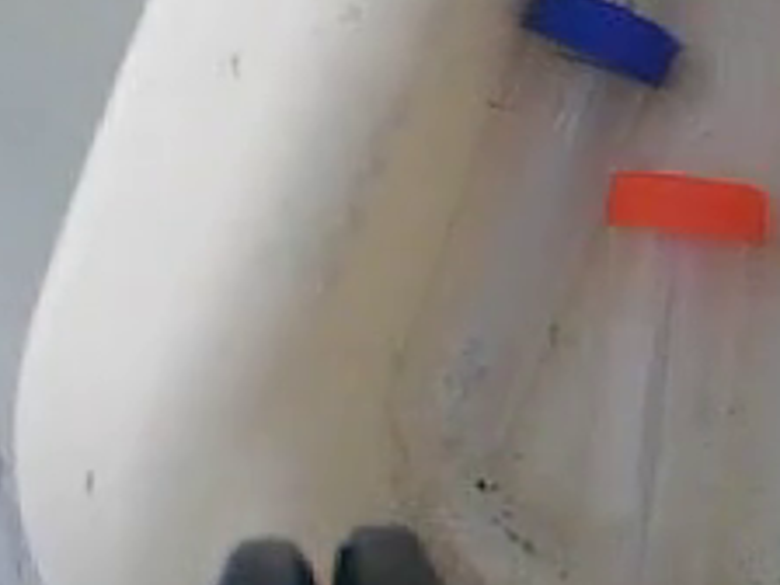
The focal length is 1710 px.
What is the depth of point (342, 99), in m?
0.351
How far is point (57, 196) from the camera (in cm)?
48.2
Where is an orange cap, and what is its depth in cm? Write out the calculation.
Pixel: (698, 207)
Edge pixels: (611, 198), (767, 215)
Apparent size = √((767 - 611)² + (215 - 198)²) = 157 px
Actual size ≈ 3.5 cm
Distance = focal length × actual size / apparent size = 1710 × 3.5 / 157 = 38.1 cm
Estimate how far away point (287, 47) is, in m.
0.330
